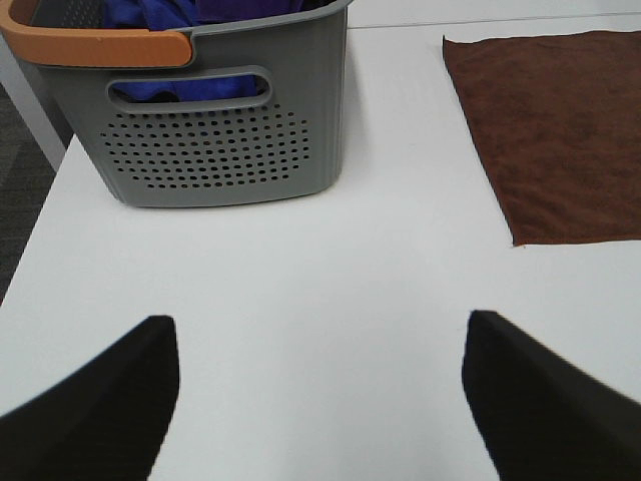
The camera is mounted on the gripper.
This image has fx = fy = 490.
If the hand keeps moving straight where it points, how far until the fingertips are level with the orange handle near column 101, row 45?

24.5 cm

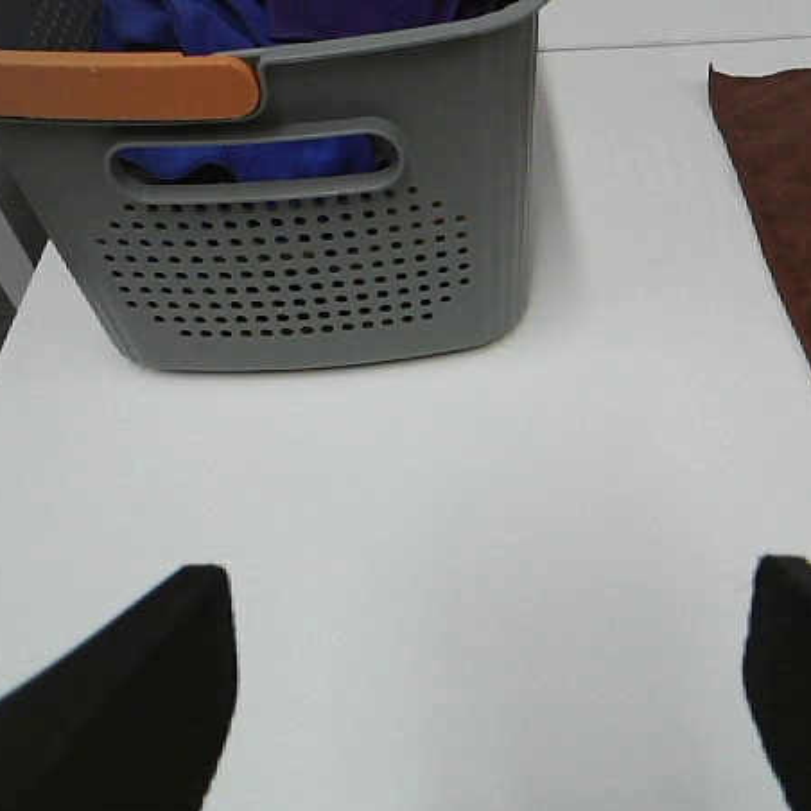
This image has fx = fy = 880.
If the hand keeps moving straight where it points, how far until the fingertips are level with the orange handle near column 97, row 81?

24.5 cm

